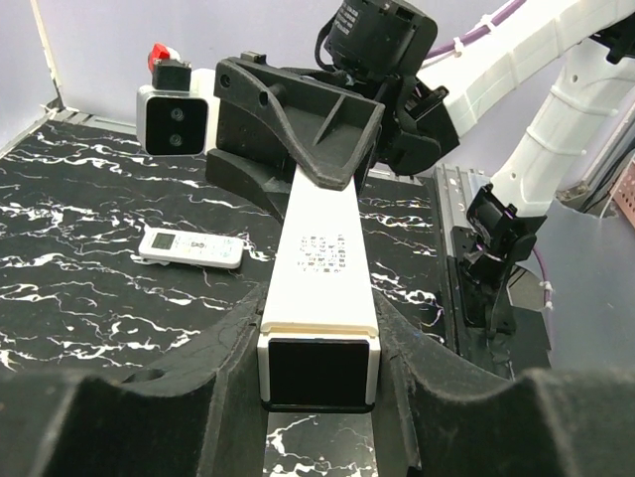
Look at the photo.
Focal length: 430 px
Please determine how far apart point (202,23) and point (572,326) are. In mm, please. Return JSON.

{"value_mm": 739}

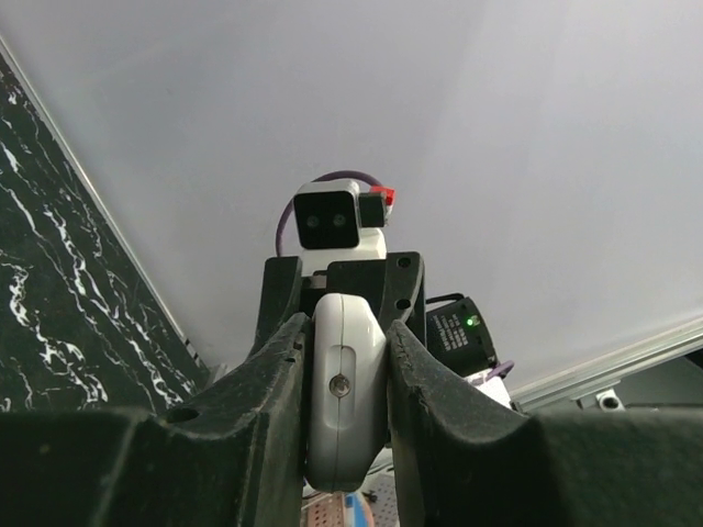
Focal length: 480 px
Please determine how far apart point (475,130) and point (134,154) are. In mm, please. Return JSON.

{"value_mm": 523}

